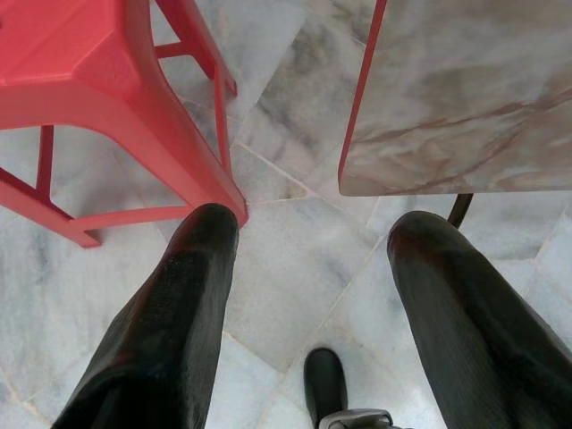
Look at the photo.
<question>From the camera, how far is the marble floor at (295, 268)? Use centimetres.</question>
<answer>68.6 centimetres</answer>
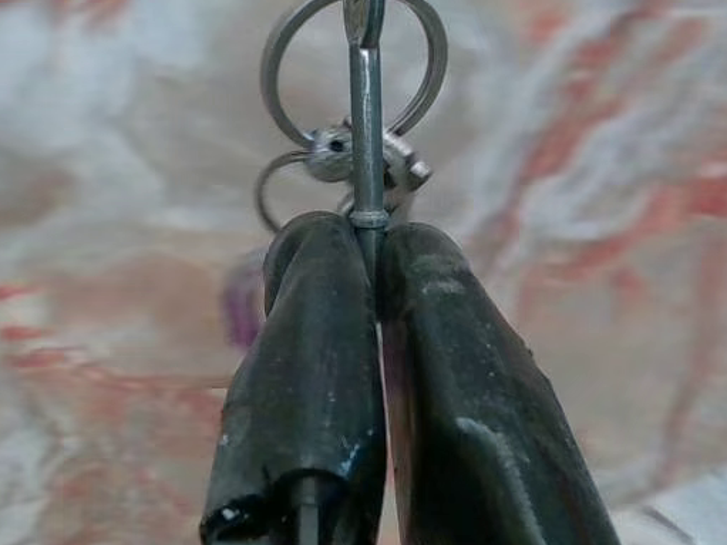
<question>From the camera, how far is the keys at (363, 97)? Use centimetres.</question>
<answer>9.4 centimetres</answer>
